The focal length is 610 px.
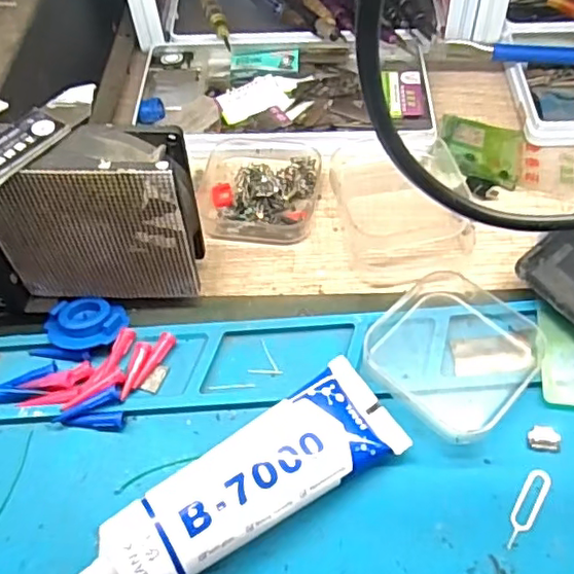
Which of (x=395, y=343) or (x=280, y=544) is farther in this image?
(x=395, y=343)

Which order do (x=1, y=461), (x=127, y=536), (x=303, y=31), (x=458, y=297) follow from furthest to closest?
(x=303, y=31) > (x=458, y=297) > (x=1, y=461) > (x=127, y=536)

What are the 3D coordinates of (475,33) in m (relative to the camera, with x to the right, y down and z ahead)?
(0.122, -0.164, 0.389)

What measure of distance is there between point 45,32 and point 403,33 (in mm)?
214

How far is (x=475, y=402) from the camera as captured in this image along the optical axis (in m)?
0.254

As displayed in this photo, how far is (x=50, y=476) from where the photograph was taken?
0.824ft

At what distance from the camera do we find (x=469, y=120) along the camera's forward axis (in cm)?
36.5

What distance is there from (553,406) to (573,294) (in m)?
0.053

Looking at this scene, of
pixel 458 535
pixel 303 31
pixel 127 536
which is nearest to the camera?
pixel 127 536

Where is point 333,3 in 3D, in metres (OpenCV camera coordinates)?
(0.032, -0.192, 0.409)

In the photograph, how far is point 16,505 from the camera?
0.246m

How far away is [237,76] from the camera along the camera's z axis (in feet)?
1.287

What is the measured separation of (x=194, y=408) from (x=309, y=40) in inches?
10.04

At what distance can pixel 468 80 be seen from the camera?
386 millimetres

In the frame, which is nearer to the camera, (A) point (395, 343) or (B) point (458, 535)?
(B) point (458, 535)

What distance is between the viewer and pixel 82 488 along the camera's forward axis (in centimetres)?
24.7

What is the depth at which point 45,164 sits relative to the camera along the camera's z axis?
228 millimetres

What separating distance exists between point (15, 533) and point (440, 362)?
18.2cm

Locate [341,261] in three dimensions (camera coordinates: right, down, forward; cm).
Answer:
(2.7, -1.3, 31.1)

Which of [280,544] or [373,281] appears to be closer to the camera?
[280,544]

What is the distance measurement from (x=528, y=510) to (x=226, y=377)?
132mm

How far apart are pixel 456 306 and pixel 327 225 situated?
0.270 feet

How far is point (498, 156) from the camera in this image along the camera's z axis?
343 mm
